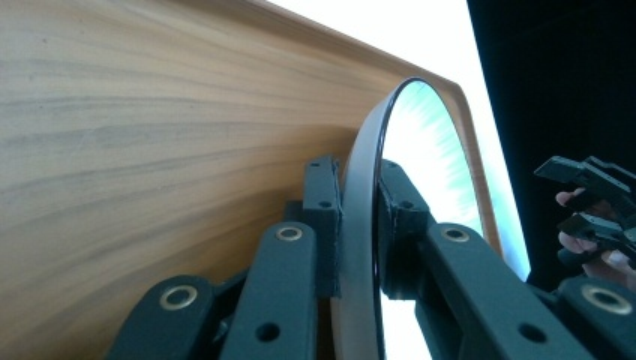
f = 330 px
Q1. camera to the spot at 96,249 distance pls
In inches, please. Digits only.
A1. 2.9

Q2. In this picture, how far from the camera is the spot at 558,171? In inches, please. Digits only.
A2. 13.8

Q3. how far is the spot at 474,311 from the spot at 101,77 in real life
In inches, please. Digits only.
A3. 3.8

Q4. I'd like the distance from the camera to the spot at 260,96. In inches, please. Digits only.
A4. 4.8

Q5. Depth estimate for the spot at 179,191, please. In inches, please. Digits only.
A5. 3.6

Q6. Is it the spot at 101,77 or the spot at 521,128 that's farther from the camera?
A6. spot at 521,128

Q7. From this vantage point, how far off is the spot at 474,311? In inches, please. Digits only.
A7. 2.1

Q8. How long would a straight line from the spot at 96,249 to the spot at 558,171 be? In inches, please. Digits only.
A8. 16.5

